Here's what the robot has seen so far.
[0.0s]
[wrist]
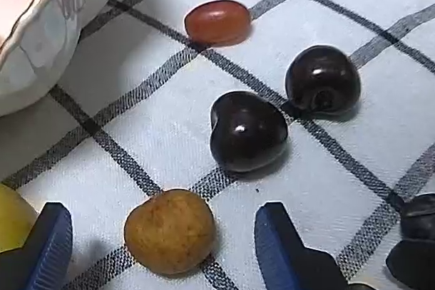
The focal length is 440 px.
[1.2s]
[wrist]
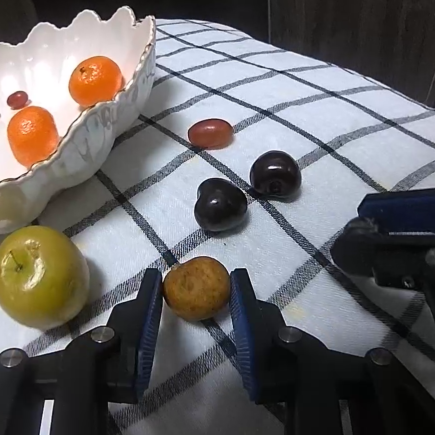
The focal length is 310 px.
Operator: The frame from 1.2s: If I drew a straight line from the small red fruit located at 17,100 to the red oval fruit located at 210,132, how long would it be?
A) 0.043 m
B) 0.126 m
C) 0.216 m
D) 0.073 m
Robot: C
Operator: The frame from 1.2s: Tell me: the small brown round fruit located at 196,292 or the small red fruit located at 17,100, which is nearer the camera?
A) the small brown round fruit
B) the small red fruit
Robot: A
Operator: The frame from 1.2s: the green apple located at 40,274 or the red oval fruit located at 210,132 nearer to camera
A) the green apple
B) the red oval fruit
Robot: A
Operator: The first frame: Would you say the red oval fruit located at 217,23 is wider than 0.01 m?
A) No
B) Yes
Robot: B
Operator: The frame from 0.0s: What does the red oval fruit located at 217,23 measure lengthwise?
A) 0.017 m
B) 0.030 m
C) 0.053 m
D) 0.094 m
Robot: B
